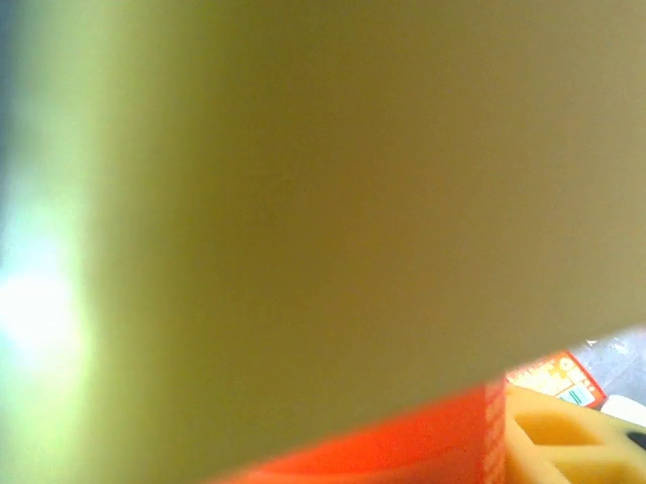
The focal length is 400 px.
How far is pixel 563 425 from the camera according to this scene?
0.066 meters

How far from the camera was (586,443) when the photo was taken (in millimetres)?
61

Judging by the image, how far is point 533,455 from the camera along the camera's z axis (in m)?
0.057
